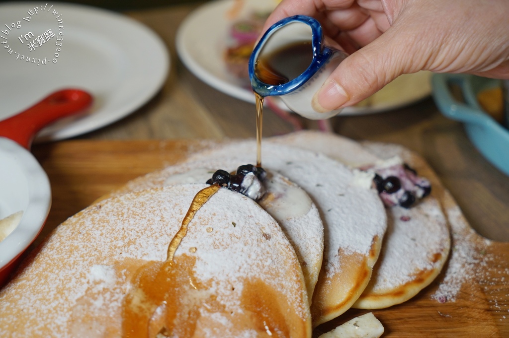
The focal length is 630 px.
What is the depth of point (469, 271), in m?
0.348
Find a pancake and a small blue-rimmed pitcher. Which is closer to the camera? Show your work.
Pancake: at (336, 213), depth ~ 33.1 cm
Small blue-rimmed pitcher: at (309, 76), depth ~ 29.7 cm
Compare the depths: 29.7 < 33.1
Closer: small blue-rimmed pitcher
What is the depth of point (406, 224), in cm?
35.5
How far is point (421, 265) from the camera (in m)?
0.331
